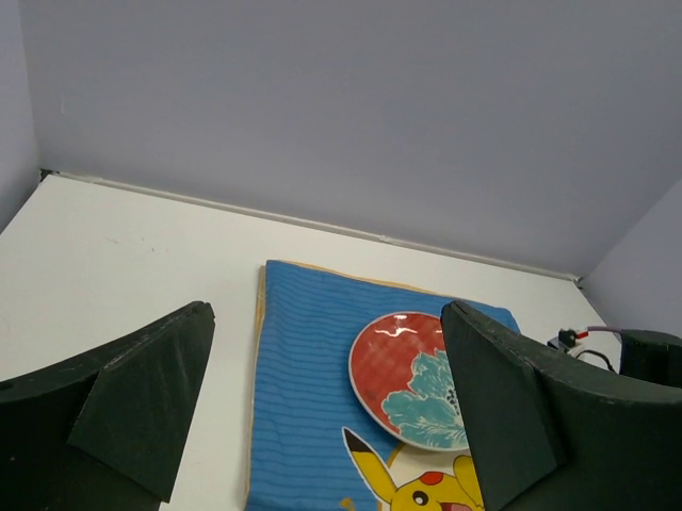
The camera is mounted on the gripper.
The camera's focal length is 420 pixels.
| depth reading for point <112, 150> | 68.0 centimetres |
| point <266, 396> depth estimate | 47.9 centimetres |
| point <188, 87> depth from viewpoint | 63.1 centimetres |
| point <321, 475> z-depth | 43.7 centimetres |
